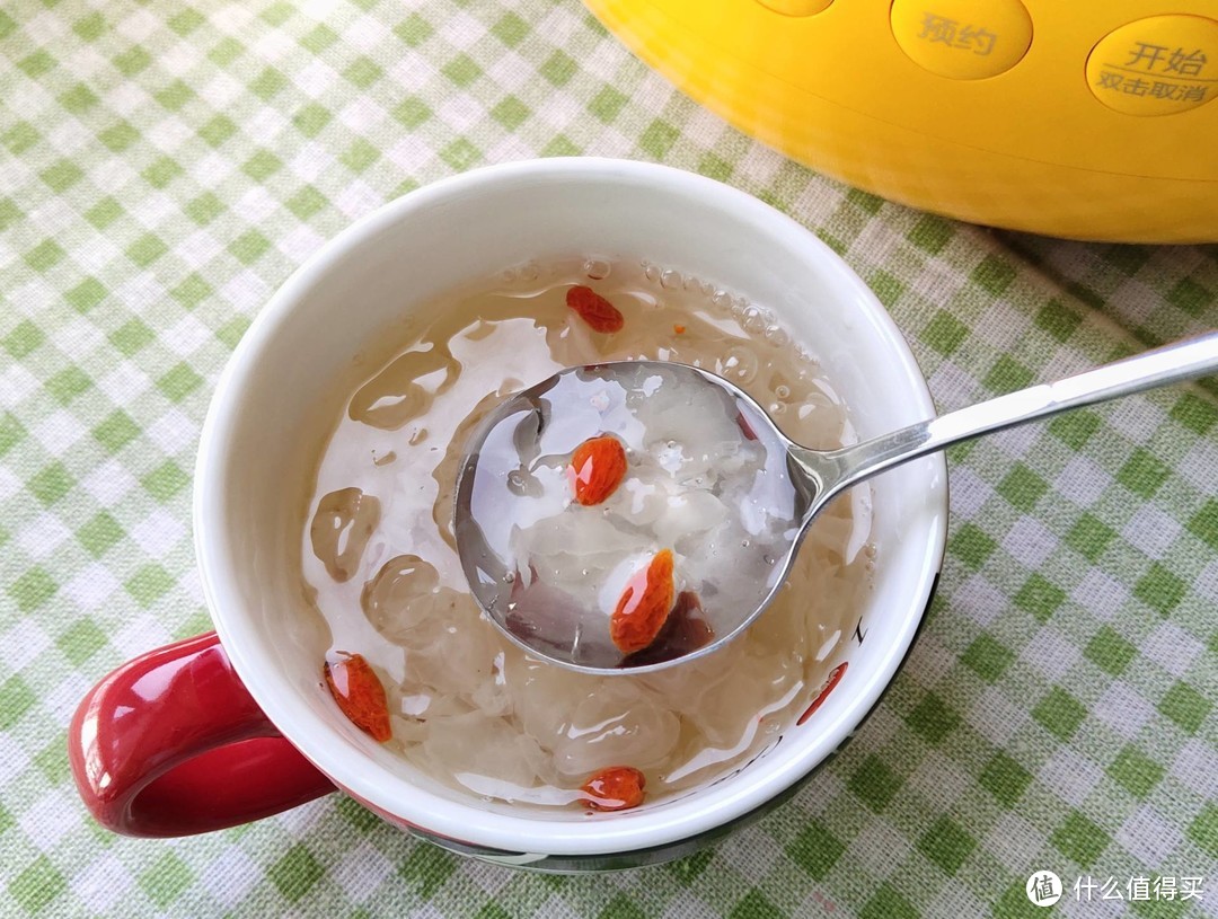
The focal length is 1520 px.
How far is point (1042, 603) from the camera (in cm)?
28.4
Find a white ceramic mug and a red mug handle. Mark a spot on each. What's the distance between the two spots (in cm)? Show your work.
White ceramic mug: at (253, 518), depth ≈ 24.7 cm
Red mug handle: at (183, 747), depth ≈ 22.9 cm
Offset across the image ≈ 3.4 cm
Depth offset = 24.7 - 22.9 = 1.8 cm
Total distance = √(offset across the image² + depth offset²) = √(3.4² + 1.8²) = 3.8 cm
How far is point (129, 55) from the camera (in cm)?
34.2
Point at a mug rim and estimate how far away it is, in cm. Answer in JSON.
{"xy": [467, 814], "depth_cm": 21.7}
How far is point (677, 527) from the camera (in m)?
0.25
